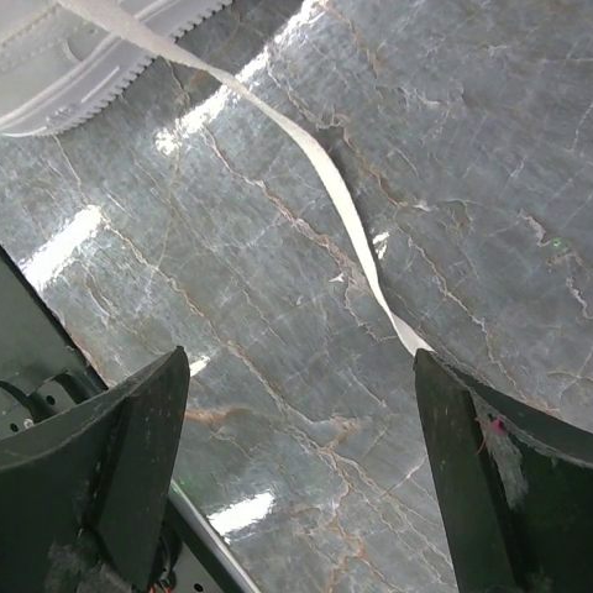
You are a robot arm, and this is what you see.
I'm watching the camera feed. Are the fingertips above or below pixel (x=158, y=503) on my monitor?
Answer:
Above.
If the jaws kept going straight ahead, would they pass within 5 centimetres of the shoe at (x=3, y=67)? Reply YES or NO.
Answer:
NO.
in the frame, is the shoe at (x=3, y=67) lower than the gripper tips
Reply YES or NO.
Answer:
NO.
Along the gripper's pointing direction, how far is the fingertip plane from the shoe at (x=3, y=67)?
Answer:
About 7.3 centimetres.
